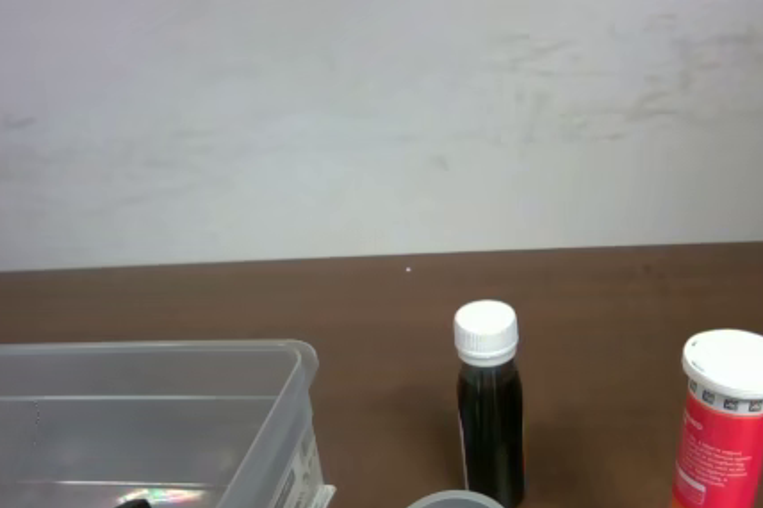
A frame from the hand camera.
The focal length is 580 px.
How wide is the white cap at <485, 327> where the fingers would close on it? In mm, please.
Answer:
29 millimeters.
